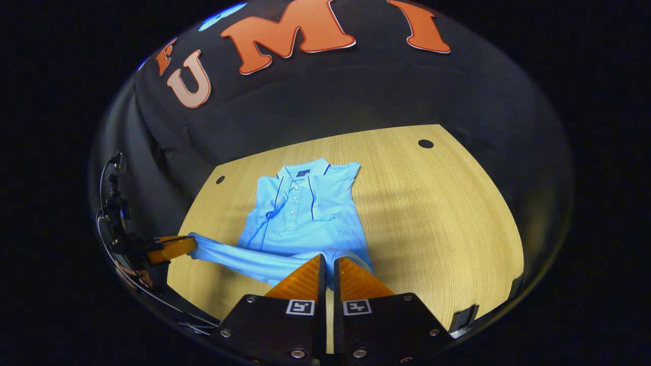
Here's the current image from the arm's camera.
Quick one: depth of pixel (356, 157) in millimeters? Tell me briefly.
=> Maybe 480 millimetres.
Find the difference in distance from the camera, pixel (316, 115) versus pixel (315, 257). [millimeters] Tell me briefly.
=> It's 371 millimetres deeper.
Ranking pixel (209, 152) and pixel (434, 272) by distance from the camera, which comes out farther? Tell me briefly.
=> pixel (209, 152)
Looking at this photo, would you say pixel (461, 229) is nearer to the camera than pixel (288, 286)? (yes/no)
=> No
